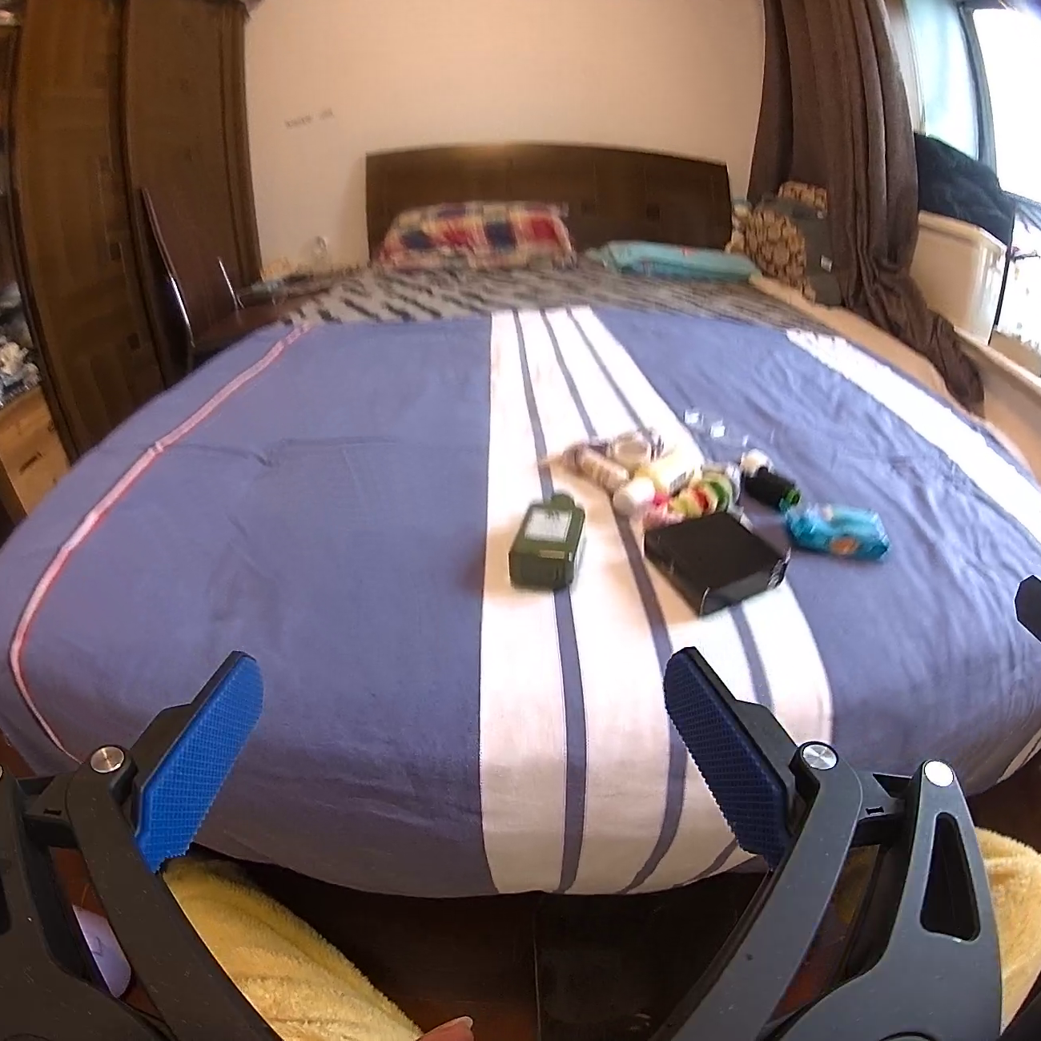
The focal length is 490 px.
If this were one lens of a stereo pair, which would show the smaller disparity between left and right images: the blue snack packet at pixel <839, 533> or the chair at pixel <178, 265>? the chair
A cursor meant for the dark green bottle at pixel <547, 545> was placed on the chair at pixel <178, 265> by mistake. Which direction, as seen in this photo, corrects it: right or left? right
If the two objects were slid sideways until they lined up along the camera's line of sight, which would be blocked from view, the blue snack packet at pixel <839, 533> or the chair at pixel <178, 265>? the chair
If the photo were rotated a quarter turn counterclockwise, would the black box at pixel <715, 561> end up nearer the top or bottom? top
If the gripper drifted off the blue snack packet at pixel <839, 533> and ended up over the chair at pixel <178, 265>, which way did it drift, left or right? left
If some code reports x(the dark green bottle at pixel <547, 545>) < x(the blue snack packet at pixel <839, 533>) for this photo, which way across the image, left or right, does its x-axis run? right
